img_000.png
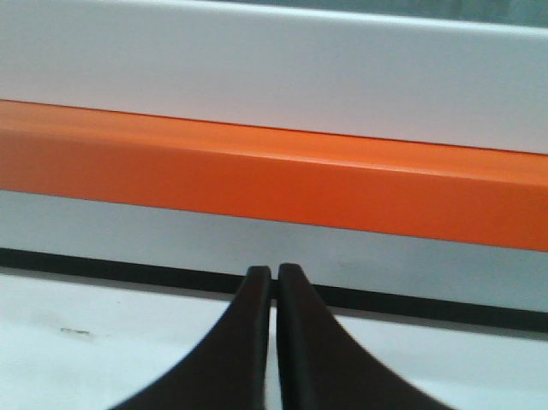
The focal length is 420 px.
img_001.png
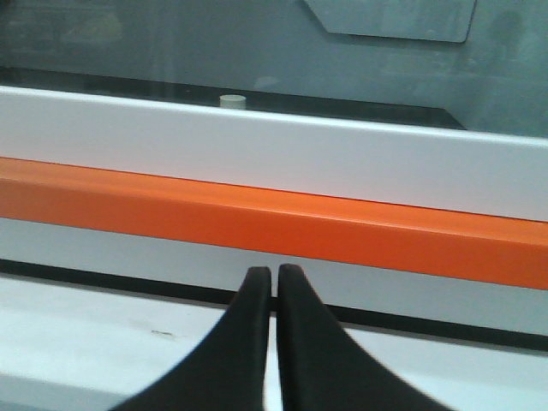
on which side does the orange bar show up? right
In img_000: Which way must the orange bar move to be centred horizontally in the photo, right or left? left
